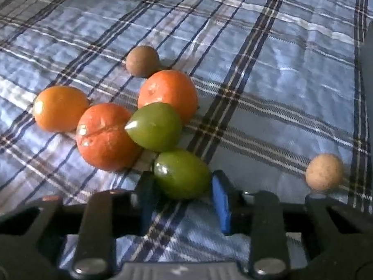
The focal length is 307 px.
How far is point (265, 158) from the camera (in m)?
0.186
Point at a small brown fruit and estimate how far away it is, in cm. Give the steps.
Location: (142, 61)
Endpoints: (126, 70), (157, 54)
Size in the image = sqrt((157 - 126)**2 + (70 - 54)**2) = 35 px
Real size ~ 2.6 cm
Depth = focal length * real size / size in the image = 307 * 2.6 / 35 = 22.8 cm
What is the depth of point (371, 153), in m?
0.178
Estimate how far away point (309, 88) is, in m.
0.228
